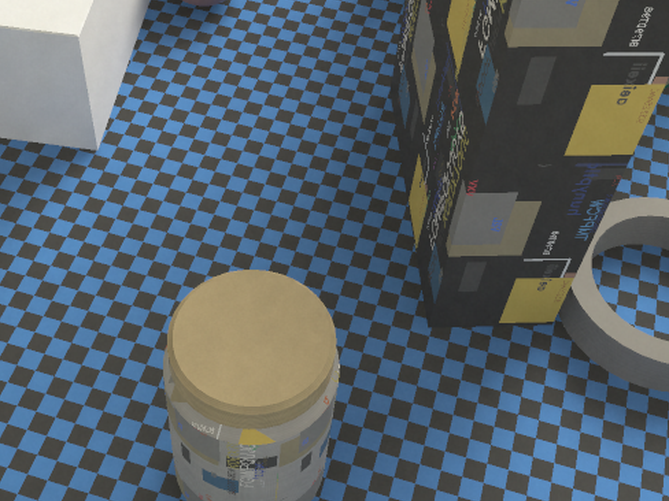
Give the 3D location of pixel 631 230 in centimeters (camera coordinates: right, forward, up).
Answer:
(15.3, 51.8, 1.0)

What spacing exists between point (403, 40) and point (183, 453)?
26.6cm

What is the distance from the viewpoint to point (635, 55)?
0.350m

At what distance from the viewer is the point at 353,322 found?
48.6 cm

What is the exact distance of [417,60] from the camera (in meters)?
0.499

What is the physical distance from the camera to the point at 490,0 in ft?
1.190

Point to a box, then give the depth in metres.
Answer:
(529, 59), 0.347 metres

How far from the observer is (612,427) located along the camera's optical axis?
463 mm

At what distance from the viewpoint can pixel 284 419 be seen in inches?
13.48

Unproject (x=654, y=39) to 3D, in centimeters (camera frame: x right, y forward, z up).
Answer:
(11.0, 34.4, 7.3)

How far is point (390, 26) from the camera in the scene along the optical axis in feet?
2.033

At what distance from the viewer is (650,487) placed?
446mm

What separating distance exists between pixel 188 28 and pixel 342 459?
299 mm
